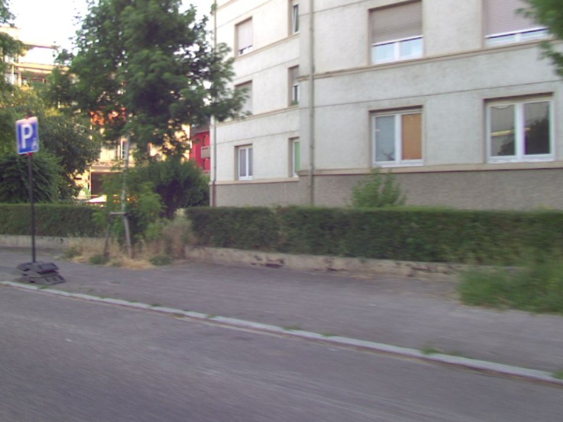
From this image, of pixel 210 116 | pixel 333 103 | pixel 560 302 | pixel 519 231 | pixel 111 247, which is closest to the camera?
pixel 560 302

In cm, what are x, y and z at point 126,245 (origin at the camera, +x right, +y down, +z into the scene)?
(-346, 75, 1291)

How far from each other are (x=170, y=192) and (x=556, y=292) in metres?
11.0

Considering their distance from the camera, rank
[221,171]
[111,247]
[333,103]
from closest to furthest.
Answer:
[111,247], [333,103], [221,171]

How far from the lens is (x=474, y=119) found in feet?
55.5

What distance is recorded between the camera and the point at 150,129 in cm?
1154

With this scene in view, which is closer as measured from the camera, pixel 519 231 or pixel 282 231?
pixel 519 231

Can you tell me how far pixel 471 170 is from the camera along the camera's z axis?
16928 millimetres

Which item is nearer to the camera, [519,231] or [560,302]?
[560,302]

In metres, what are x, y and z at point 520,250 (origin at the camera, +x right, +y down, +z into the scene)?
(3.56, 0.57, 9.84)

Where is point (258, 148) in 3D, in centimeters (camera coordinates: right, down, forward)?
(-112, -283, 2776)

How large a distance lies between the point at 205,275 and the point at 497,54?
1024 cm

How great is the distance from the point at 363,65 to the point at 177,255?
8.95 metres

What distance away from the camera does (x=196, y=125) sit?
12.6m

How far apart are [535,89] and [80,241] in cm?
1191

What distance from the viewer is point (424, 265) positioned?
10301 millimetres

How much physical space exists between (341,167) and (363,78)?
8.78 feet

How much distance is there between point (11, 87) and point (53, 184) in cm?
554

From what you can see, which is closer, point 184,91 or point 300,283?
point 300,283

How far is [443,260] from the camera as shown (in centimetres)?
1045

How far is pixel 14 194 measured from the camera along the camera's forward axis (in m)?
23.5

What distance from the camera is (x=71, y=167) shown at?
3671 centimetres

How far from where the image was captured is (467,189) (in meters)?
17.0
